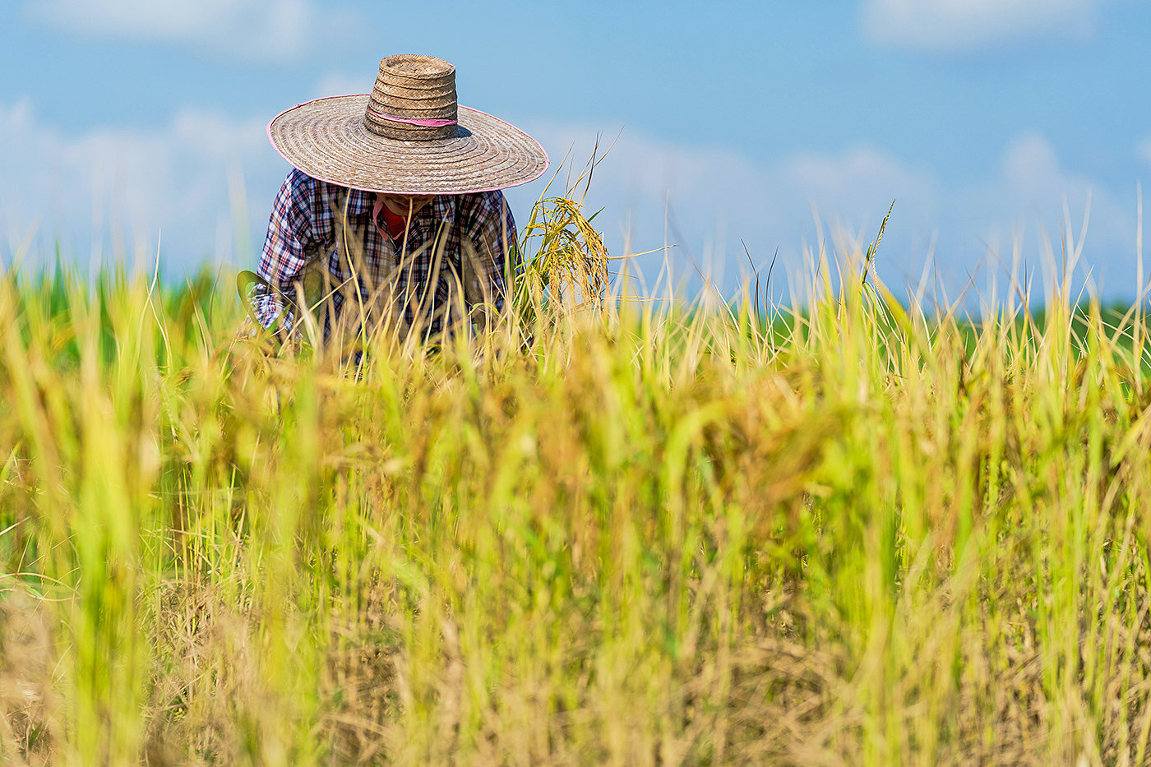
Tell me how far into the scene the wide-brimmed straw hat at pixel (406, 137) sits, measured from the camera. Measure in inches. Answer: 95.9 in
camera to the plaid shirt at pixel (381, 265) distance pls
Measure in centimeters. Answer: 252.4 cm
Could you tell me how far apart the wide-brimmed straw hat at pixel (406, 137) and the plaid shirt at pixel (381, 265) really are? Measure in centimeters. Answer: 24.0 cm
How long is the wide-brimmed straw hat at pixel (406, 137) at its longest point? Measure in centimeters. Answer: 48.3 cm
